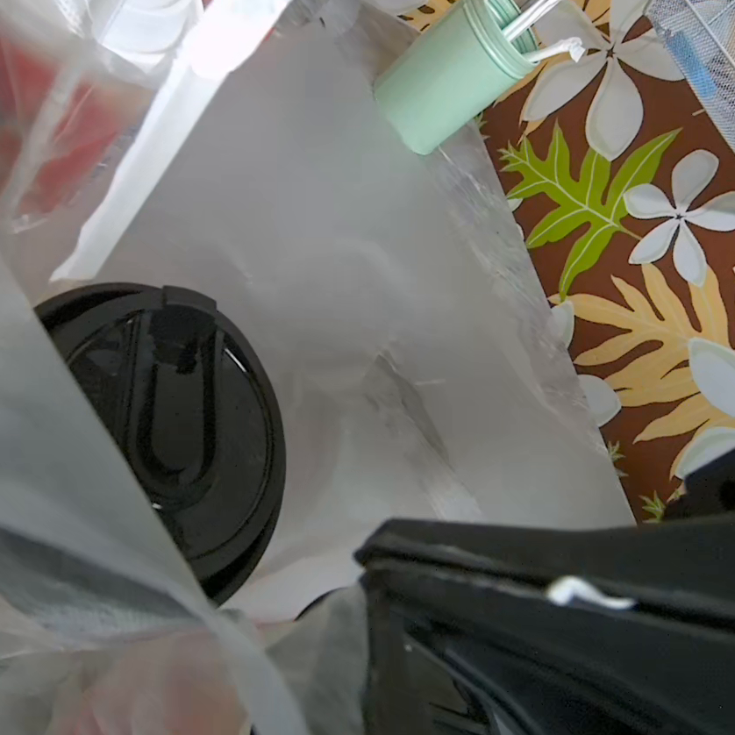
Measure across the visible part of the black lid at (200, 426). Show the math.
True size ≈ 7.9 cm
Edges: (113, 283), (269, 537)
Size in pixels = √((269 - 113)² + (537 - 283)²) = 298 px
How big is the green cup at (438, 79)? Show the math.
True size ≈ 14.9 cm
Edges: (388, 120), (501, 30)
Size in pixels = √((501 - 388)² + (120 - 30)²) = 144 px
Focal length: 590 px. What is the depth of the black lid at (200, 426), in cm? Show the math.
Depth = focal length × true size / size in pixels = 590 × 7.9 / 298 = 15.6 cm
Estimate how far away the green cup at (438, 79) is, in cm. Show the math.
Depth = focal length × true size / size in pixels = 590 × 14.9 / 144 = 61.0 cm
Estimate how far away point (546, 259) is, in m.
0.863
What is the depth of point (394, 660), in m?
0.080
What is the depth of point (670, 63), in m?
0.745
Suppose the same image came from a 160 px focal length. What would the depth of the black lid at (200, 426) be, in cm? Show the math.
Depth = focal length × true size / size in pixels = 160 × 7.9 / 298 = 4.2 cm
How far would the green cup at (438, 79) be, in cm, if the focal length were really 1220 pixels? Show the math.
Depth = focal length × true size / size in pixels = 1220 × 14.9 / 144 = 126.2 cm
